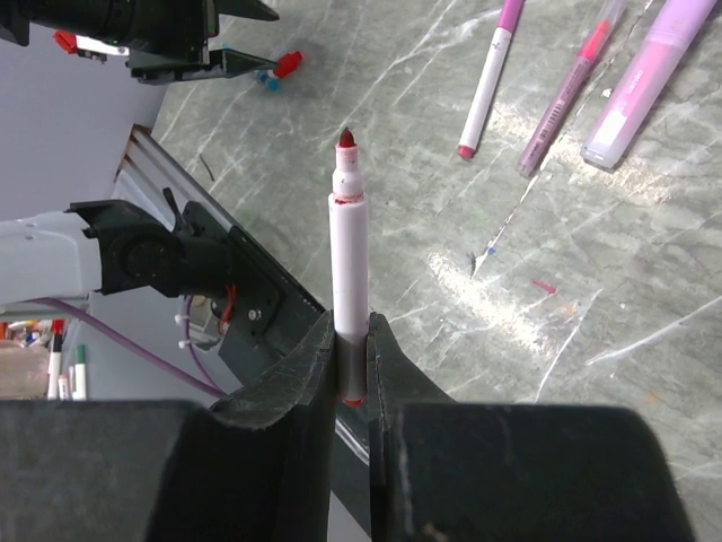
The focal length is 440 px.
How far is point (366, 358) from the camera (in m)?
0.099
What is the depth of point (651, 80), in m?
0.255
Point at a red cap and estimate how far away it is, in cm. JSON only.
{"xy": [289, 62], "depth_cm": 44.4}
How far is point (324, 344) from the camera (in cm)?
10.8
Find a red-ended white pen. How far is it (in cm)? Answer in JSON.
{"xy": [346, 200], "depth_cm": 10.0}
